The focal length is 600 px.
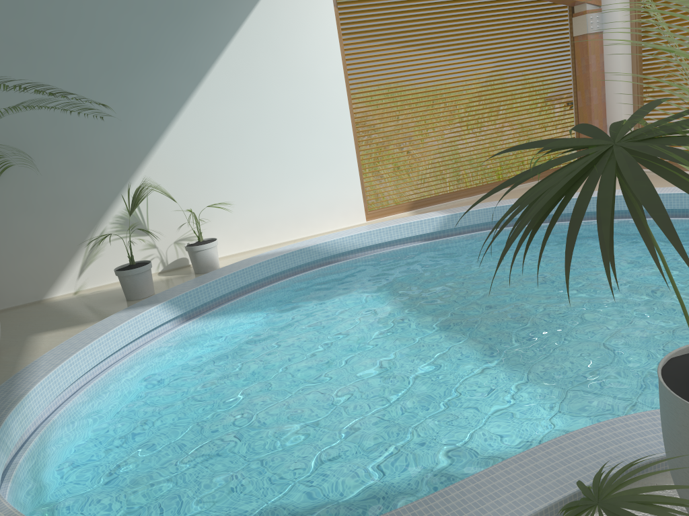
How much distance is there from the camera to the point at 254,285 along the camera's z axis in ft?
24.0

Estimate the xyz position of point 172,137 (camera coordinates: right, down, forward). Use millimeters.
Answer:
(-2180, -1532, 7568)

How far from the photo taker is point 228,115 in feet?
25.5

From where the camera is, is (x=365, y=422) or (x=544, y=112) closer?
(x=365, y=422)

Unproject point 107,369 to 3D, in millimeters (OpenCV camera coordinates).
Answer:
(-2190, 1031, 5524)

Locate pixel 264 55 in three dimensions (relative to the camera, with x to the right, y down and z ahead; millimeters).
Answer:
(-1043, -2654, 7807)

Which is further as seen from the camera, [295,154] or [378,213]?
[378,213]

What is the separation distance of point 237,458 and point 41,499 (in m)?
1.20

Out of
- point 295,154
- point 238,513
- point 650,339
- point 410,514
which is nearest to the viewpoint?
point 410,514

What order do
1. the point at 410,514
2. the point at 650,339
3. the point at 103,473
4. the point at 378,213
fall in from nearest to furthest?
the point at 410,514 → the point at 103,473 → the point at 650,339 → the point at 378,213

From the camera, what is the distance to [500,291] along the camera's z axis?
590 centimetres

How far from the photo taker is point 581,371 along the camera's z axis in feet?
13.5

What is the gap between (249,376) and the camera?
16.1ft

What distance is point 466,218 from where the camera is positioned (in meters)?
8.21

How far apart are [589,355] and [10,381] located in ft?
14.5

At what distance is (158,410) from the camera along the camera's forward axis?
4.57 metres

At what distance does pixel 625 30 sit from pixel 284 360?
7610 mm

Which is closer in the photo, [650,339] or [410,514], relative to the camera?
[410,514]

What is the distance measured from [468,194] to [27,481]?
738 cm

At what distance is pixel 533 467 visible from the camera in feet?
8.79

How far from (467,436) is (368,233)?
15.2ft

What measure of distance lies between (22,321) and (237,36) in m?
4.30

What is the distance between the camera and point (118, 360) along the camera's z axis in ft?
18.8
